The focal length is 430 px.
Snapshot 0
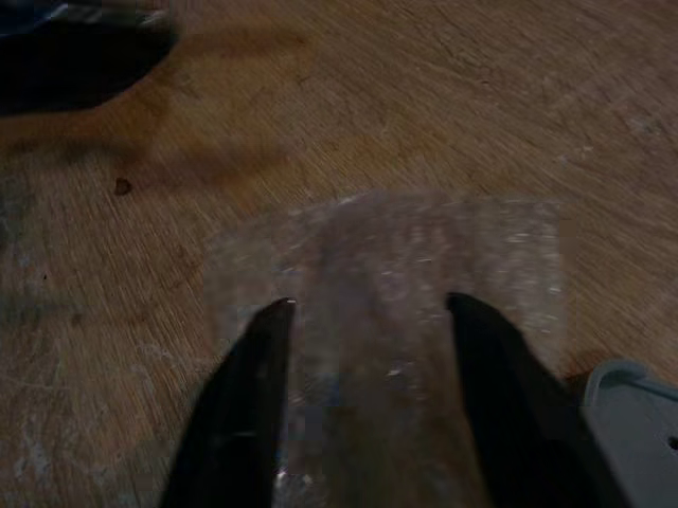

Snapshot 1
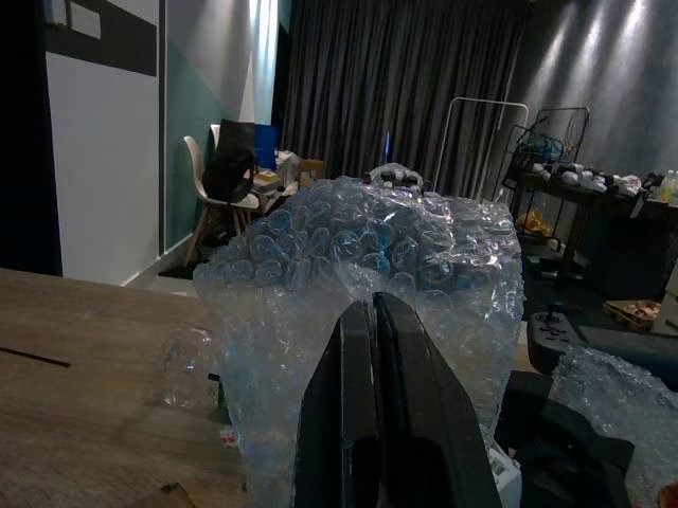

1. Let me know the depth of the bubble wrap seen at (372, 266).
It's 0.134 m away.
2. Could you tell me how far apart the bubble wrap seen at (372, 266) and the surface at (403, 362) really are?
It comes to 0.058 m.
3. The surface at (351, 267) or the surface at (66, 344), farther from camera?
The surface at (66, 344) lies farther out.
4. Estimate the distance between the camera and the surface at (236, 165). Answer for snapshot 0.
The camera is 0.182 m from the surface at (236, 165).
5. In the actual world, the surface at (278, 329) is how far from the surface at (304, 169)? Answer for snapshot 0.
It's about 0.097 m.
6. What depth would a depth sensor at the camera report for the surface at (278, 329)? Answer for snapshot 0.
The surface at (278, 329) sits about 0.094 m away.
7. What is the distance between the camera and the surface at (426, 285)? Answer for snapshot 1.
0.130 m.
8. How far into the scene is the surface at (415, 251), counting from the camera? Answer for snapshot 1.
The surface at (415, 251) sits about 0.136 m away.
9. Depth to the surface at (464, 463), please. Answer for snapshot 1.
Depth: 0.064 m.
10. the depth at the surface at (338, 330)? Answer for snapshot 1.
0.090 m from the camera.
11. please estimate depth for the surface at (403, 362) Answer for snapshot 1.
Looks like 0.079 m.
